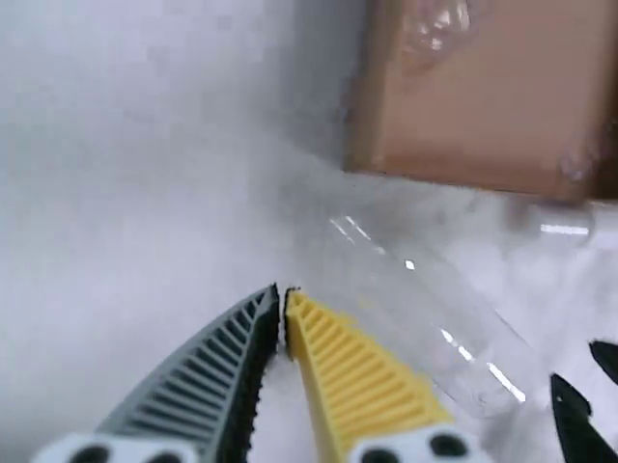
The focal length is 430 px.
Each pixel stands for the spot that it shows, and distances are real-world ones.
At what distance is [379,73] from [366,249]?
0.077m

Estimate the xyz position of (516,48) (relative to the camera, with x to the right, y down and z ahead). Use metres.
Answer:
(0.096, -0.086, 0.204)

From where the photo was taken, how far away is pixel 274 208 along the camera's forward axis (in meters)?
0.196

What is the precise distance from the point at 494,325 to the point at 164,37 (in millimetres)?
201

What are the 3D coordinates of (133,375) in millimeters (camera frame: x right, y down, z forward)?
(-80, 65, 197)

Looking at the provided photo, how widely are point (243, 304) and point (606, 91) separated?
20.6cm

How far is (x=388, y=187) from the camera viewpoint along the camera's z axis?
20.1cm

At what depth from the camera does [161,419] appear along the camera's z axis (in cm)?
8.2

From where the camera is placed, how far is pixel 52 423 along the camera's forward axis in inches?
7.70

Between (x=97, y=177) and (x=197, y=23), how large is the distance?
7.9 centimetres

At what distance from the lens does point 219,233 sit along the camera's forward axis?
195 millimetres

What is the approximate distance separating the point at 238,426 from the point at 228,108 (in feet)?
0.462

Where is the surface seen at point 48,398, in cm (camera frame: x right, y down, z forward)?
(-11.7, 7.4, 19.4)

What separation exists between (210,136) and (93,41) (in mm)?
61

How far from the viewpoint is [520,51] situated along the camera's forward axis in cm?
20.4

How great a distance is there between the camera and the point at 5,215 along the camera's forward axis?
0.608ft

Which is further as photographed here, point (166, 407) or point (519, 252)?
point (519, 252)

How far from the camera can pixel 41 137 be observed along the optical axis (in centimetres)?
18.4

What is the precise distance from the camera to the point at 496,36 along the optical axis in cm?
20.2

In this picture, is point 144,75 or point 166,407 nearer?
point 166,407
